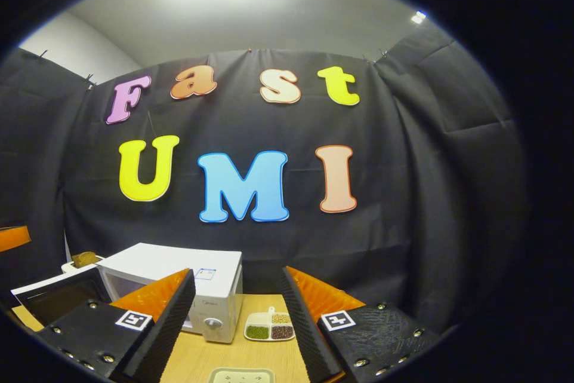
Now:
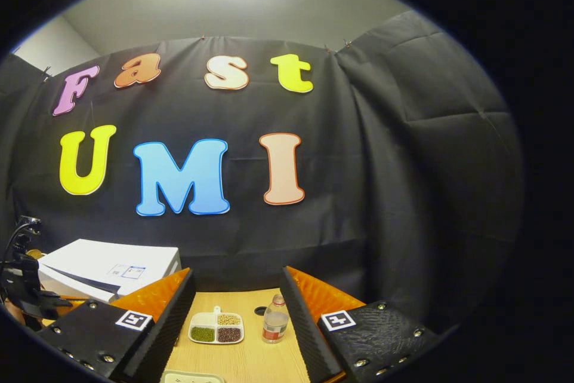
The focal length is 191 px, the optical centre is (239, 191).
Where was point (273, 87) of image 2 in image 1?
[324, 100]
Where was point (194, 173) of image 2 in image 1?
[256, 183]
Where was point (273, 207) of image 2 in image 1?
[328, 215]
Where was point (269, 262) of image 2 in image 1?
[323, 265]
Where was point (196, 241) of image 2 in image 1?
[257, 246]
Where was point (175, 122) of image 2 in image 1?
[236, 134]
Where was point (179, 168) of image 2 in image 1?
[243, 178]
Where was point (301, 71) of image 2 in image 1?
[347, 83]
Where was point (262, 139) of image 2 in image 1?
[318, 151]
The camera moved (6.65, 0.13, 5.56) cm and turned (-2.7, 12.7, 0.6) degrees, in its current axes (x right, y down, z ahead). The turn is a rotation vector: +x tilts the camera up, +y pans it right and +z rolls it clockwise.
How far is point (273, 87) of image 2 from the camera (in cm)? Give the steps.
Same point in image 1: (324, 100)
Lens distortion: too large to triangulate
Depth by eye ≈ 66.5 cm
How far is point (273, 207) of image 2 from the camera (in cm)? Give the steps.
Same point in image 1: (328, 215)
Lens distortion: too large to triangulate
Depth by eye ≈ 65.7 cm
